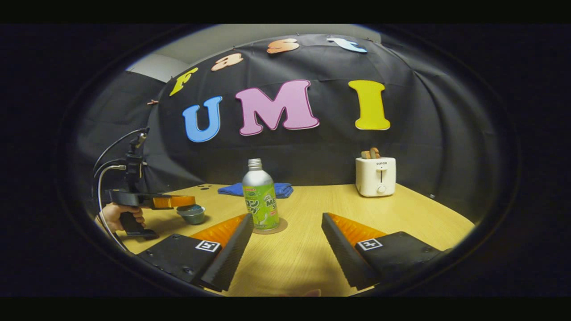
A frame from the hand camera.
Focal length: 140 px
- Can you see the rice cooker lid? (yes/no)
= No.
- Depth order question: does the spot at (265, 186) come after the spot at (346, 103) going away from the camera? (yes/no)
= No.
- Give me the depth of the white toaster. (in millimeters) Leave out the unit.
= 354
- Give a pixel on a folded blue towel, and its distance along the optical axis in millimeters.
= (280, 189), 493 millimeters
